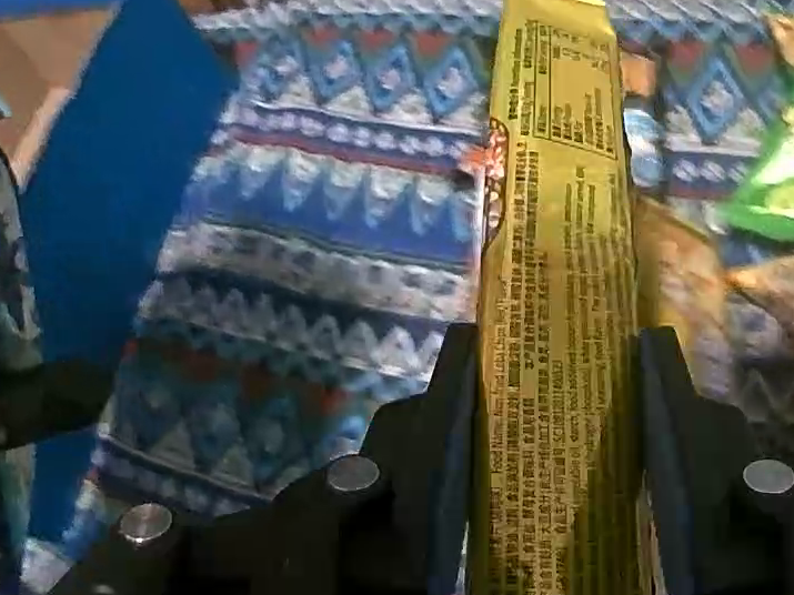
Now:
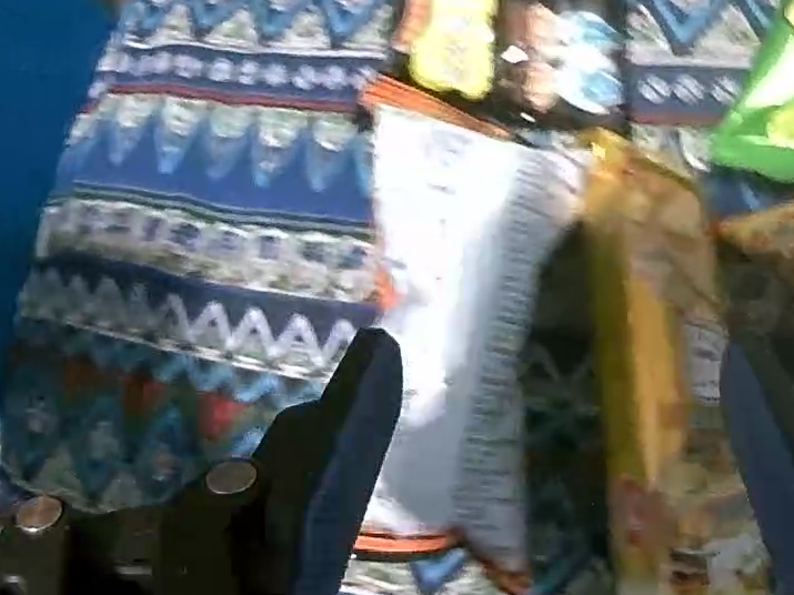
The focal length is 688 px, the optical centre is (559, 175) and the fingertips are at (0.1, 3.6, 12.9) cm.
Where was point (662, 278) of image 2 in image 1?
[684, 304]
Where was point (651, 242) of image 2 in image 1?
[677, 278]
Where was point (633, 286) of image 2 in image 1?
[662, 311]
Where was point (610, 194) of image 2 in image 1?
[648, 245]
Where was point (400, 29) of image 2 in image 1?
[489, 112]
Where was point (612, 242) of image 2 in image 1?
[648, 280]
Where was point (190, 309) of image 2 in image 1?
[307, 318]
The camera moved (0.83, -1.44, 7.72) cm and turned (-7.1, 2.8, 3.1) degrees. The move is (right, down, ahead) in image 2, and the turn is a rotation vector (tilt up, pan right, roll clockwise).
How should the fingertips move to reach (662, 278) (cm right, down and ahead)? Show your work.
Match in image 1: (684, 304)
Lens distortion: small
Corrected for the turn = (684, 304) rotated by (7.1, -2.8, -3.1) degrees = (652, 211)
Shift in y = 211 − 278 = -67 px
Pixels from centre = 211 − 175 = 36 px
Depth = (focal length × move down − pixels from centre × move ahead) / shift = (688 × (-1.44) − 36 × 7.72) / (-67) = (-990.72 − 277.92) / (-67) = -1268.64 / (-67) = 18.9 cm
Right of the camera = (x − centre x) × depth / focal length = (662 − 559) × 18.9 / 688 = 2.8 cm
Down from the camera = (y − centre y) × depth / focal length = (278 − 175) × 18.9 / 688 = 2.8 cm
Offset = (right, down, depth) − fingertips = (2.8, 2.8, 18.9) − (0.1, 3.6, 12.9) = (2.7, -0.8, 6.0) cm
Between the fingers? no
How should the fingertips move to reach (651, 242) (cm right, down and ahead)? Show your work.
Match in image 1: (677, 278)
Lens distortion: small
Corrected for the turn = (677, 278) rotated by (7.1, -2.8, -3.1) degrees = (645, 186)
Shift in y = 186 − 242 = -56 px
Pixels from centre = 186 − 175 = 11 px
Depth = (focal length × move down − pixels from centre × move ahead) / shift = (688 × (-1.44) − 11 × 7.72) / (-56) = (-990.72 − 84.92) / (-56) = -1075.64 / (-56) = 19.2 cm
Right of the camera = (x − centre x) × depth / focal length = (651 − 559) × 19.2 / 688 = 2.6 cm
Down from the camera = (y − centre y) × depth / focal length = (242 − 175) × 19.2 / 688 = 1.9 cm
Offset = (right, down, depth) − fingertips = (2.6, 1.9, 19.2) − (0.1, 3.6, 12.9) = (2.5, -1.7, 6.3) cm
Between the fingers? no
